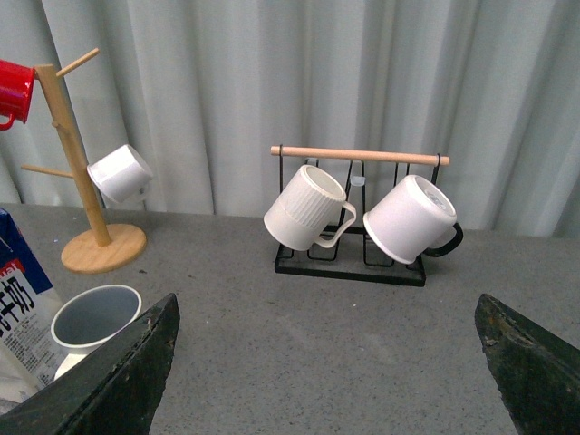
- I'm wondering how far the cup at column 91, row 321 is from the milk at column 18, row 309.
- 2.9 inches
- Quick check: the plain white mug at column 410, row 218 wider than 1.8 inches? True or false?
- true
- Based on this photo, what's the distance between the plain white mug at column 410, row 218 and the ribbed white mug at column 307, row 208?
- 5.1 inches
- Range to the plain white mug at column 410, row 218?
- 17.7 inches
